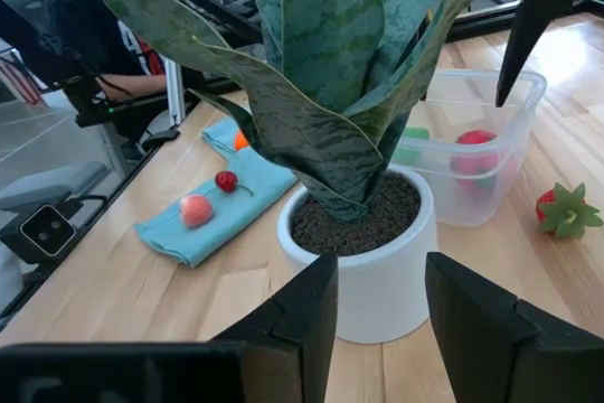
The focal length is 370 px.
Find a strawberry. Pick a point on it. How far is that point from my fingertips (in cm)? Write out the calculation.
Where the fingertips would meet: pixel (388, 265), depth ≈ 10.9 cm
Strawberry: pixel (565, 213), depth ≈ 24.9 cm
Forward = object depth - fingertip depth = 24.9 - 10.9 = 14.0 cm
Right of the fingertips ≈ 13.6 cm
Down from the fingertips ≈ -1.2 cm
Straight-line distance = sqrt(forward^2 + right^2 + down^2) = sqrt(14.0^2 + 13.6^2 + (-1.2)^2) = 19.6 cm
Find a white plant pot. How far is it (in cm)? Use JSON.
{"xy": [381, 274], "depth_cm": 18.7}
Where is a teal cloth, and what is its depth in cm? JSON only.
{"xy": [182, 242], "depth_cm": 34.3}
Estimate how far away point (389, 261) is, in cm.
18.4
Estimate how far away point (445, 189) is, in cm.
26.3
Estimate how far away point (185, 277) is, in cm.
31.7
